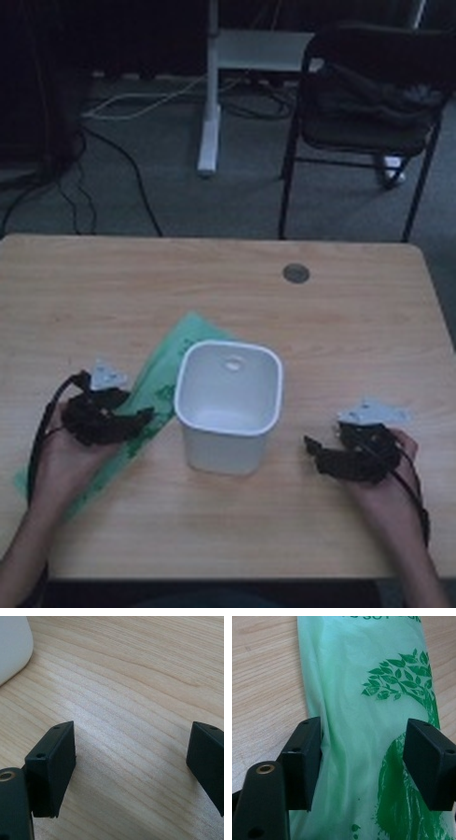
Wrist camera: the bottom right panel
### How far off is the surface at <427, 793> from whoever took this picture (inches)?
3.2 inches.

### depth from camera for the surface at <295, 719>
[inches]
4.7 inches.

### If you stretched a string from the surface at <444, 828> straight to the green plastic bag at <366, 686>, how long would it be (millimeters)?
83 millimeters.

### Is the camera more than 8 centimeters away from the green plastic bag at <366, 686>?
Yep.

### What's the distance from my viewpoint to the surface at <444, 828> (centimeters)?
8.6 centimeters.

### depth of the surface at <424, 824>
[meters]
0.086 meters.

